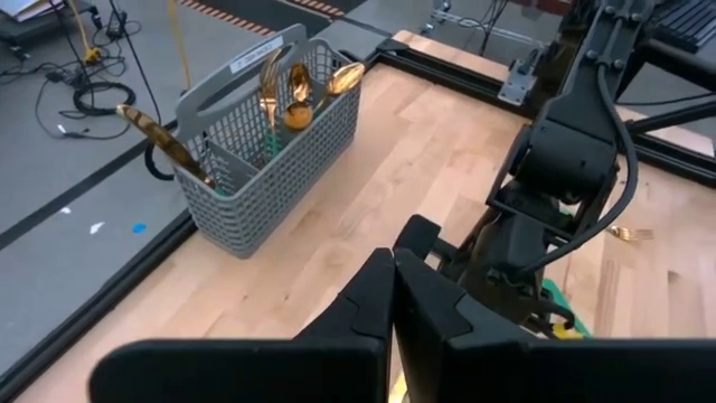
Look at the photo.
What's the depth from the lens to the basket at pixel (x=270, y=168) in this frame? 43.3 centimetres
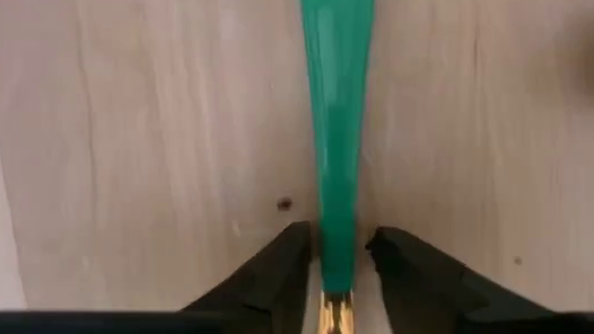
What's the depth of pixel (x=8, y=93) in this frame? 8.0 centimetres
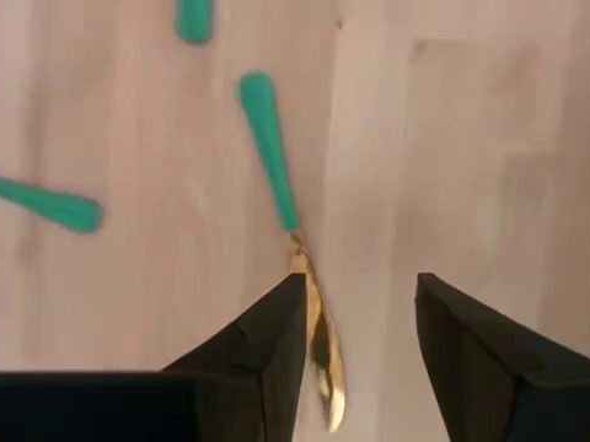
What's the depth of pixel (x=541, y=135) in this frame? 22.9 centimetres
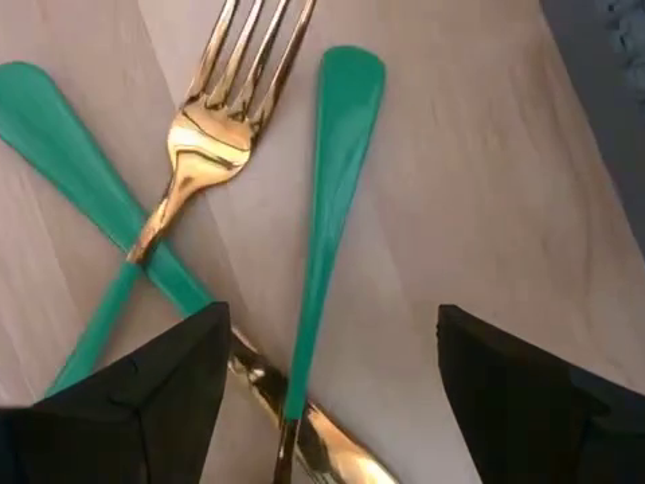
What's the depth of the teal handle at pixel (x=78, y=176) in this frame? 12.6 centimetres
